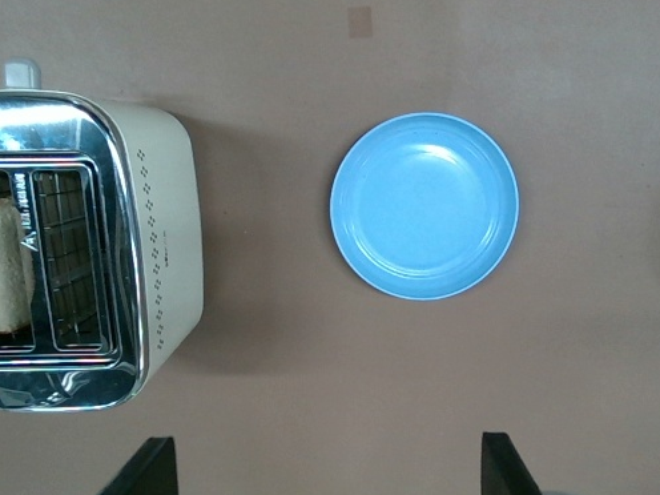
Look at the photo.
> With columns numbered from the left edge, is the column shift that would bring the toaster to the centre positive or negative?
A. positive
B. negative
A
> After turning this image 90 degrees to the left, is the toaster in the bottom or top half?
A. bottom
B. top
A
